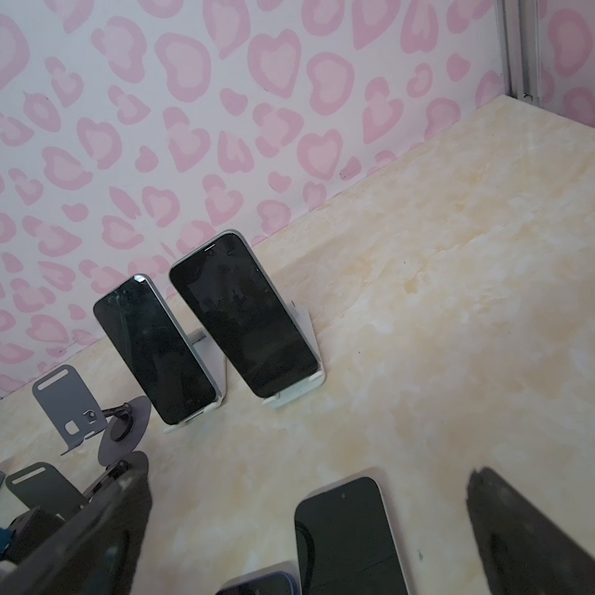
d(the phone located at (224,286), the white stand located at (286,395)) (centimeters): 11.7
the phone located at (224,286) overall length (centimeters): 14.4
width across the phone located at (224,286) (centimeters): 7.0
